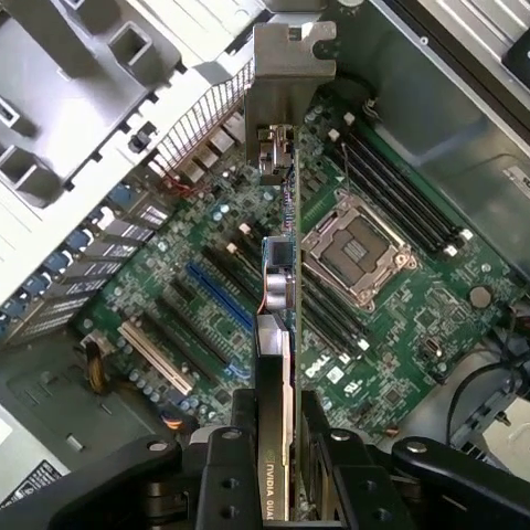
> If this scene were split into depth-ordered layers for compositing, would the layer for the CPU socket sit below the layer for the silver bracket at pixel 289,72? Return JSON.
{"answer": "yes"}
> Suppose the motherboard at pixel 404,287 gets flicked horizontally so it leaves the picture as soon as possible. Does it go right or left? Return JSON.
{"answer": "right"}
> If the arm drove the camera straight at either of the silver bracket or the CPU socket at the same speed, which would leave more time to stop before impact? Return JSON.
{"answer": "the CPU socket"}
